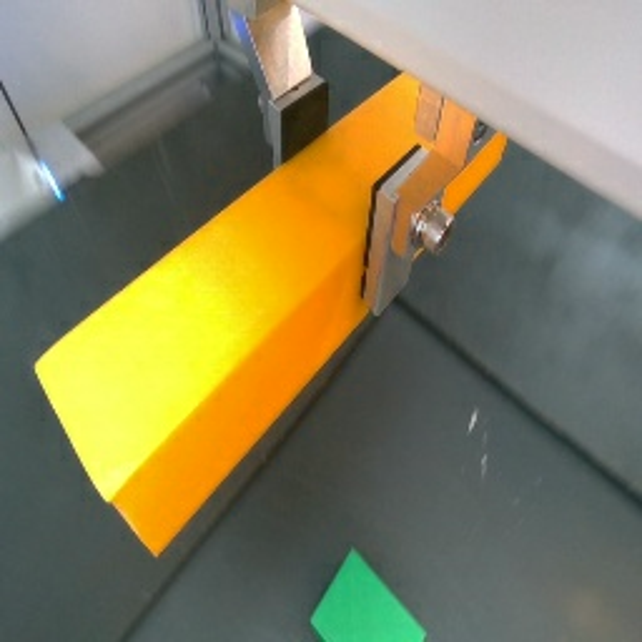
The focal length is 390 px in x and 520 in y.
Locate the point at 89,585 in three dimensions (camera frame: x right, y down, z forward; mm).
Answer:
(-149, 131, 259)

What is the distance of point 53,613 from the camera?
24.8 centimetres

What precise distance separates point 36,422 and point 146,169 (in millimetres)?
145

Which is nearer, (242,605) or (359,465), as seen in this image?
(242,605)

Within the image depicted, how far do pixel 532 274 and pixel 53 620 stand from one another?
1.355ft

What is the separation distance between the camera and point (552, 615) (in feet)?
0.92

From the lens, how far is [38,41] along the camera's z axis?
0.56m

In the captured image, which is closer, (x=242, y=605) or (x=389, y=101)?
(x=389, y=101)

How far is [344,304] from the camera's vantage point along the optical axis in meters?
0.14

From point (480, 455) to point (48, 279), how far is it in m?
0.34

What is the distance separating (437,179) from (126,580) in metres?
0.28

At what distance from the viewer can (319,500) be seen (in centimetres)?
32.1

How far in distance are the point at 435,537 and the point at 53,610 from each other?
0.27m

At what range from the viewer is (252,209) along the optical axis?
13.7 centimetres

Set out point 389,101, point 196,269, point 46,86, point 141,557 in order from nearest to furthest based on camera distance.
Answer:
1. point 196,269
2. point 389,101
3. point 141,557
4. point 46,86

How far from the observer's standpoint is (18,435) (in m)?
0.24

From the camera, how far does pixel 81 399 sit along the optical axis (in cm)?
10.4

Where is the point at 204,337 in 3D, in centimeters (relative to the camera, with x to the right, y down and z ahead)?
(-3.1, 0.3, 11.3)

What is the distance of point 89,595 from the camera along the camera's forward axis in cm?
25.9

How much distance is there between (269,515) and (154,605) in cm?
9.6

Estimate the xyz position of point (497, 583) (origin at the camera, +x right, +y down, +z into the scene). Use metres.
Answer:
(0.137, 0.145, 0.290)

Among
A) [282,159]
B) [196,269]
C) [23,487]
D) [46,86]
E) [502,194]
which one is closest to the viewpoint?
[196,269]

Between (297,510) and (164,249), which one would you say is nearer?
(164,249)
